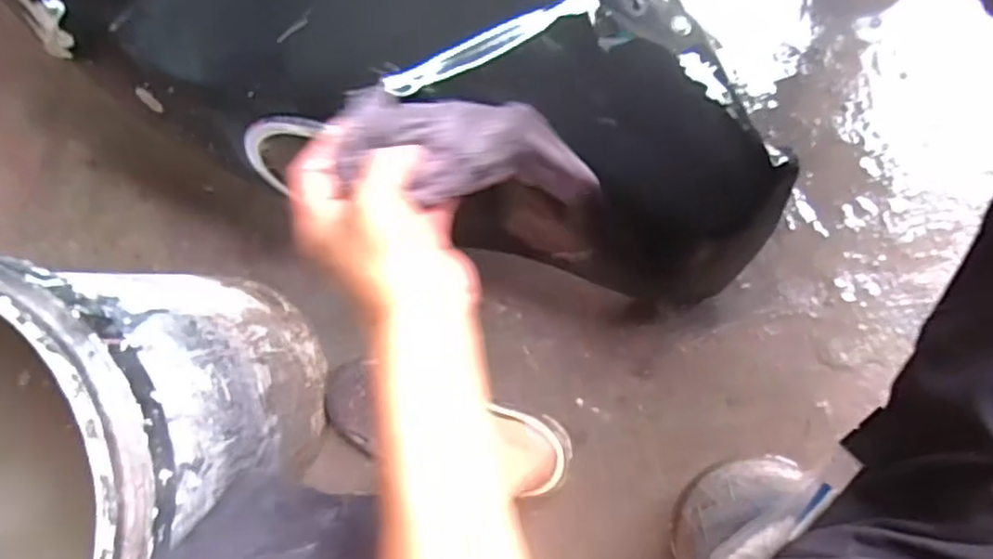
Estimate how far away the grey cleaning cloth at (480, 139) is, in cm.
46.1
